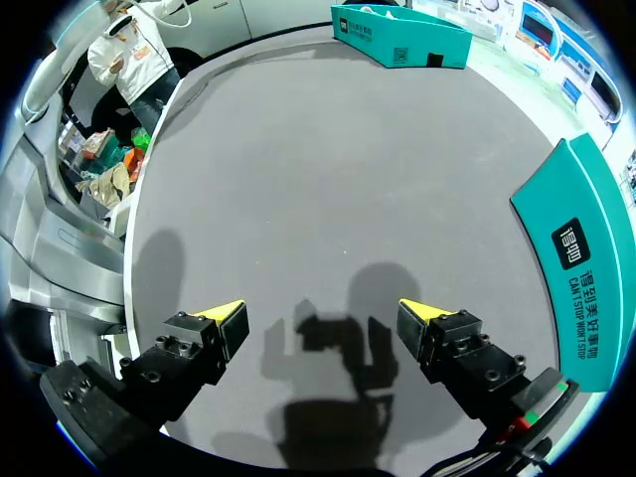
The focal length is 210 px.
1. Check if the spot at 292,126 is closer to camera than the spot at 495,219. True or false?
false
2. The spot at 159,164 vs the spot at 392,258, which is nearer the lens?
spot at 392,258
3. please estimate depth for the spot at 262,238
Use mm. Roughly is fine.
241
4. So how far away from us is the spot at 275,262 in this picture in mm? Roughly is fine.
227
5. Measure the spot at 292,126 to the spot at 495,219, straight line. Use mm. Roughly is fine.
335
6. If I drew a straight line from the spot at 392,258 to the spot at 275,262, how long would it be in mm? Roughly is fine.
126
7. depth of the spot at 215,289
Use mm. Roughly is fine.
222
